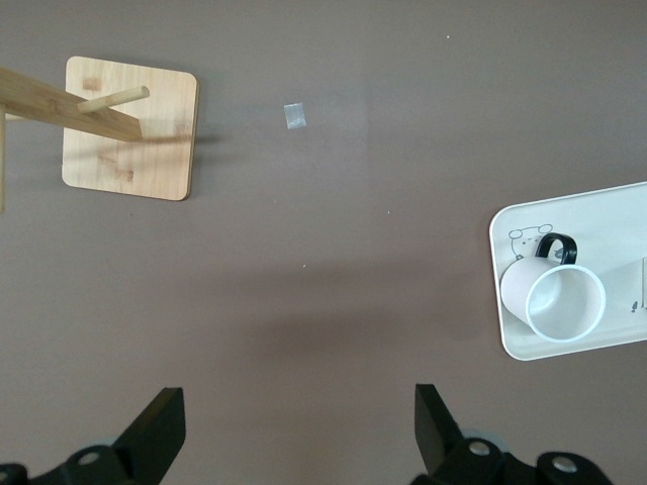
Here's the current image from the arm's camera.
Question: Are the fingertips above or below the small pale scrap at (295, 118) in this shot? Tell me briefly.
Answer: The fingertips appear below the small pale scrap at (295, 118) in the shot.

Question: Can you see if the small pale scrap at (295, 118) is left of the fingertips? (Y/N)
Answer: Y.

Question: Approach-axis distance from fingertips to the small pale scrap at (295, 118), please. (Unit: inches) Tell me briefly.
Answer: 14.1in along the approach axis.

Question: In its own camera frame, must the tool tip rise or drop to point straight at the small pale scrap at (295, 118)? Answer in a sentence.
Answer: Head up to aim at the small pale scrap at (295, 118).

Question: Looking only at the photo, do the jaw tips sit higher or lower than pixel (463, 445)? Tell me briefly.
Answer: The jaw tips are higher in the photo.

